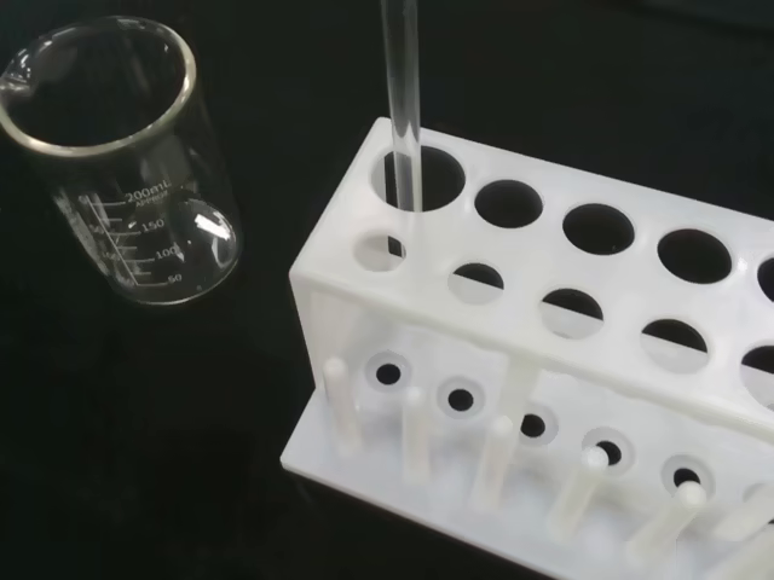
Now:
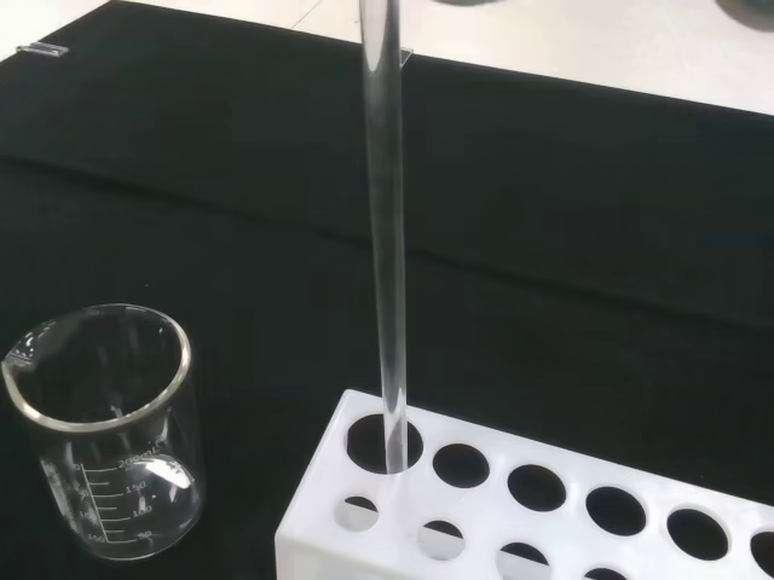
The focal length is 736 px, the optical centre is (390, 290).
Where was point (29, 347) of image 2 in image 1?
[25, 67]
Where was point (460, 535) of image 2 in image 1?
[499, 280]
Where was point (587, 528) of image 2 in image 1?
[655, 275]
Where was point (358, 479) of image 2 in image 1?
[383, 216]
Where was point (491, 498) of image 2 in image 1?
[540, 239]
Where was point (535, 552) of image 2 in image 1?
[587, 301]
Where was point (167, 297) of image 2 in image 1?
[202, 31]
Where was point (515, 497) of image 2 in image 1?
[570, 239]
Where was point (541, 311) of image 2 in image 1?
[637, 41]
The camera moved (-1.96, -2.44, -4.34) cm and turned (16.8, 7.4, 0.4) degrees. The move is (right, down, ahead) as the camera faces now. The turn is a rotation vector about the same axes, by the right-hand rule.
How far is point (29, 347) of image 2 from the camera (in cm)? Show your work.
Same point in image 1: (25, 67)
Lens distortion: small
Without the rotation = (25, 67) rotated by (-16.8, -7.4, -0.4) degrees = (-83, 284)
Parallax in x = -83 − 29 = -112 px
Pixels from centre = -83 − 390 = -473 px
Depth = (focal length × move right − pixels from centre × move ahead) ÷ parallax = (736 × (-1.96) − (-473) × (-4.34)) ÷ (-112) = (-1442.56 − 2052.82) ÷ (-112) = -3495.38 ÷ (-112) = 31.2 cm
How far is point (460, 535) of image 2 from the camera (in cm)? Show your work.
Same point in image 1: (499, 280)
Lens distortion: small
Without the rotation = (499, 280) rotated by (-16.8, -7.4, -0.4) degrees = (406, 500)
Parallax in x = 406 − 460 = -54 px
Pixels from centre = 406 − 390 = 16 px
Depth = (focal length × move right − pixels from centre × move ahead) ÷ parallax = (736 × (-1.96) − 16 × (-4.34)) ÷ (-54) = (-1442.56 − (-69.44)) ÷ (-54) = -1373.12 ÷ (-54) = 25.4 cm
